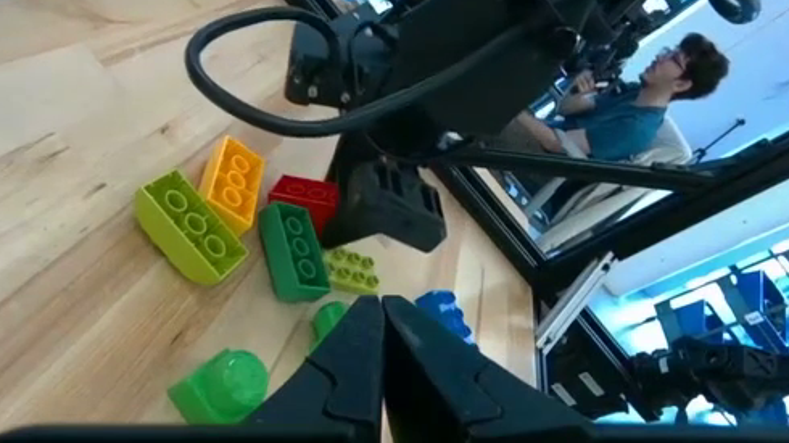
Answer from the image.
For a two-finger grasp, how wide is the green brick @ column 179, row 221 (cm)?
Answer: about 3.6 centimeters
What size is the green brick @ column 179, row 221 along its longest edge (cm)?
Answer: about 6.4 centimeters
Depth estimate for the green brick @ column 179, row 221, please. Give it in cm.
Answer: about 28.3 centimeters
